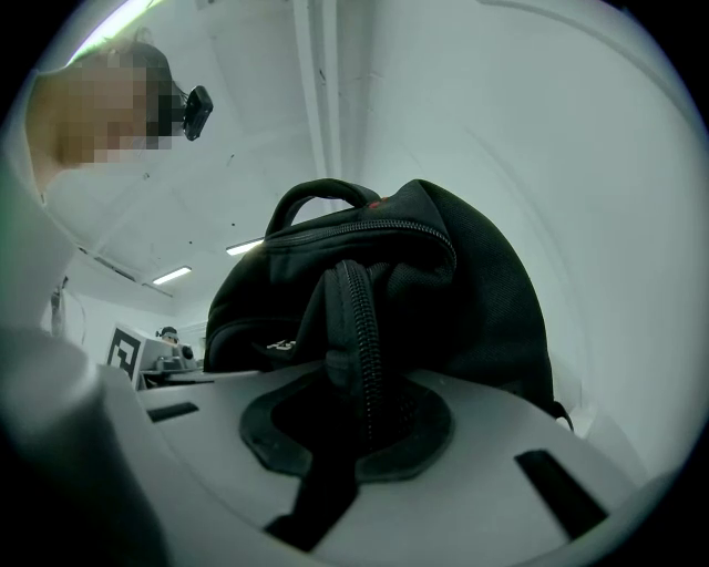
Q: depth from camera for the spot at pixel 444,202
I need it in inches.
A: 4.2in
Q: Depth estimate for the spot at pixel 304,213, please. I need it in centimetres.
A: 272.5cm
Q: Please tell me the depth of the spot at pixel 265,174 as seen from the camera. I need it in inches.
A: 73.6in
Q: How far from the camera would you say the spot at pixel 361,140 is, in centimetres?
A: 139.9cm
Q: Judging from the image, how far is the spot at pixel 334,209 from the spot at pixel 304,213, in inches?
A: 30.1in
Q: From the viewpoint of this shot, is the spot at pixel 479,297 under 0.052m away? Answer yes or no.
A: no
